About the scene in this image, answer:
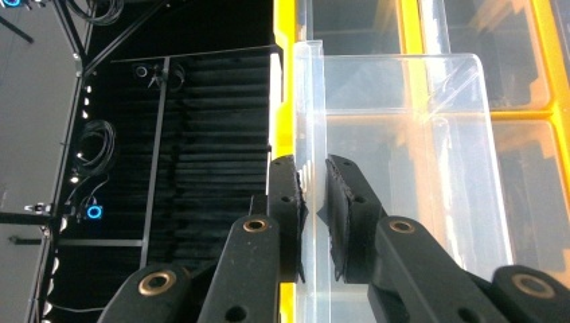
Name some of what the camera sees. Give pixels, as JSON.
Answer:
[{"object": "clear plastic drawer bin", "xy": [403, 135]}]

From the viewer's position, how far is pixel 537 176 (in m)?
0.197

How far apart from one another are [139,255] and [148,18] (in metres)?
1.493

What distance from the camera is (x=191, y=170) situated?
6.849 ft

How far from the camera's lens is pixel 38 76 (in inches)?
83.85

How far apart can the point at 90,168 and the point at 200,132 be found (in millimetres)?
869

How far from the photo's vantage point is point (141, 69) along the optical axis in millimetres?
2101

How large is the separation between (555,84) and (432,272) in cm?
22.7

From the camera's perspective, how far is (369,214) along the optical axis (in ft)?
0.278

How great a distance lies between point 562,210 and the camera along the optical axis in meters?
0.191

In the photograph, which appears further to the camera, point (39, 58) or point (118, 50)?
point (39, 58)

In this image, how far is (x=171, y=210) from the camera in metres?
2.046

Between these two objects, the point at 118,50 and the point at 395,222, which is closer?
the point at 395,222

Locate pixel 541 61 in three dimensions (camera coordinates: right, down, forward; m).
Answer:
(0.186, -0.073, 0.210)

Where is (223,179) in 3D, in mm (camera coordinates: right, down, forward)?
(-434, 126, 2069)

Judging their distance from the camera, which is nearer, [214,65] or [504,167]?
[504,167]

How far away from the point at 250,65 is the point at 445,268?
7.587ft

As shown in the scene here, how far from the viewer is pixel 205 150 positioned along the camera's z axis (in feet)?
6.932
